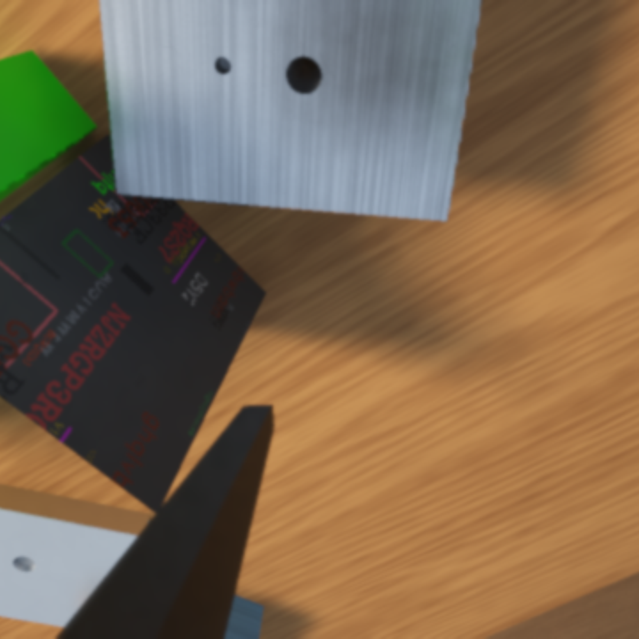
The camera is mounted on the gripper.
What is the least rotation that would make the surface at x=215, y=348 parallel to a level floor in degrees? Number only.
78

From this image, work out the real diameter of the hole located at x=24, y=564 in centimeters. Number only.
1

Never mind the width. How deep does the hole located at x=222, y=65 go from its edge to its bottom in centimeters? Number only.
1

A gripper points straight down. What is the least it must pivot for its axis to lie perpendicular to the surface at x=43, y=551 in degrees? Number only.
1

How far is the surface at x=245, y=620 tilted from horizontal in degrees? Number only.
90

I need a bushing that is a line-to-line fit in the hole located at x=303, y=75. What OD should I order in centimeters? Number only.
1

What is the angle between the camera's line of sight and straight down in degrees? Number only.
29

